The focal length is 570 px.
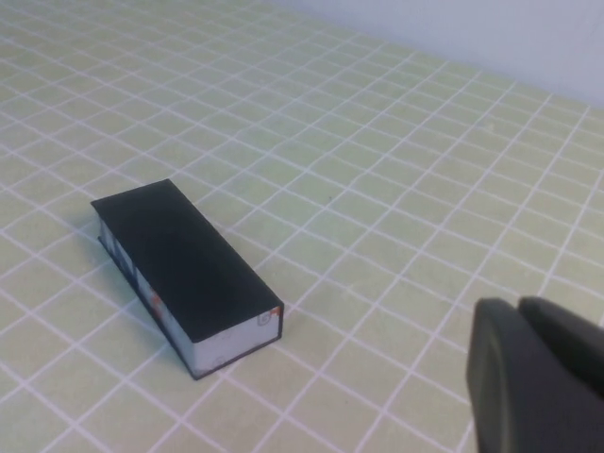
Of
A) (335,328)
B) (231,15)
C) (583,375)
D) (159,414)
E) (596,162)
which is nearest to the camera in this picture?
(583,375)

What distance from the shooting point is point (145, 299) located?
1.349ft

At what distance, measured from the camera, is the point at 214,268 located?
0.406m

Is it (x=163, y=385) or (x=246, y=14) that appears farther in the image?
(x=246, y=14)

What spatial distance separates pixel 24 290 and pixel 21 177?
6.06 inches

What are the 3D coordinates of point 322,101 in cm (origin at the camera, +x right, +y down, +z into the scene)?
(2.7, -17.1, 71.4)

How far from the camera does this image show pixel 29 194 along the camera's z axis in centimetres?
51.6

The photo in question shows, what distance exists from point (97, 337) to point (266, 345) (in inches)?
4.58

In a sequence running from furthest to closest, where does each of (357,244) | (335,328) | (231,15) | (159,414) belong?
(231,15)
(357,244)
(335,328)
(159,414)

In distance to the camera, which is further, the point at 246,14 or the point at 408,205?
the point at 246,14

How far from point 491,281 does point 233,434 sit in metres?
0.257

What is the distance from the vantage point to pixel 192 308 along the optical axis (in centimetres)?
37.5

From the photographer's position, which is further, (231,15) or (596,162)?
(231,15)

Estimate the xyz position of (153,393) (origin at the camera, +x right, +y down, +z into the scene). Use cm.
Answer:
(-9.3, 9.8, 36.6)

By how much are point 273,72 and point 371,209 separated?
0.299 meters

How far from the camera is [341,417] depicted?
369mm

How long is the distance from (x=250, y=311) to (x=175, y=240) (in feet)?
0.295

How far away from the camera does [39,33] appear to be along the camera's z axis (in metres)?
0.785

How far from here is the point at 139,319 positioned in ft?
1.349

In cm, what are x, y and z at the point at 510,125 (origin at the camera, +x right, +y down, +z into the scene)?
(26.0, -14.1, 71.4)

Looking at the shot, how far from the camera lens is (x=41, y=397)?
358 millimetres

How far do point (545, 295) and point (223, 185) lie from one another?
0.306 meters

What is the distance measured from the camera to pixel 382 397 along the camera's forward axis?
0.384 meters
